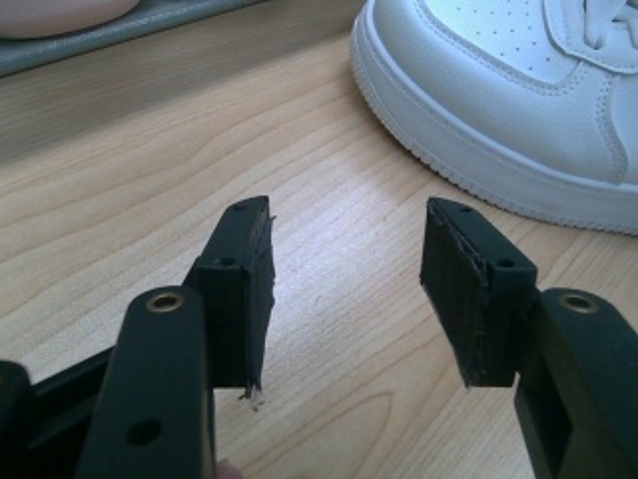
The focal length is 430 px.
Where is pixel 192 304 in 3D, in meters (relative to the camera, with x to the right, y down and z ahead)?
(-0.021, 0.011, 0.073)

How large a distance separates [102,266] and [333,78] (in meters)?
0.148

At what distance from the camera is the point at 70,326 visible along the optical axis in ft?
0.456

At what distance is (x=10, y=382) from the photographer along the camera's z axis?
0.057 metres

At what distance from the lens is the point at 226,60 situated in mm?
217

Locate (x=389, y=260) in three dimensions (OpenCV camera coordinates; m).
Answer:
(0.029, 0.009, 0.179)

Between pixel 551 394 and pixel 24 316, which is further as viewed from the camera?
pixel 24 316

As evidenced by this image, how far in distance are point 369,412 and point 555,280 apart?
0.108 metres

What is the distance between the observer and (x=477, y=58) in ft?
0.574

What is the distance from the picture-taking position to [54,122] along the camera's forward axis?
177 millimetres

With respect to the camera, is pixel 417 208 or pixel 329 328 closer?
pixel 329 328

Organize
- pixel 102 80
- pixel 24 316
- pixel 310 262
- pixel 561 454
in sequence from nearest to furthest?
pixel 561 454, pixel 24 316, pixel 310 262, pixel 102 80

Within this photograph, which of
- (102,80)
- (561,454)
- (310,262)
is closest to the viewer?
(561,454)

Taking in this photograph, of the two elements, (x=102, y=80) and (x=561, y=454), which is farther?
(x=102, y=80)

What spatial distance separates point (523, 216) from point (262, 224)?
0.518ft

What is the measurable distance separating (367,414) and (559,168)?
0.130 metres

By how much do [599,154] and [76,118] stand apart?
0.220m

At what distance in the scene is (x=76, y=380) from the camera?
6.7cm

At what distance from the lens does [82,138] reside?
0.176 m

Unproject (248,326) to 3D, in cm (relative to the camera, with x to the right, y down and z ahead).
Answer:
(-1.3, 1.6, 7.9)

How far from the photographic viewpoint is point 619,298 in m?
0.195

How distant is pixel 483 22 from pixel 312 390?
16.1 centimetres

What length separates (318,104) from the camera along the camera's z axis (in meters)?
0.216
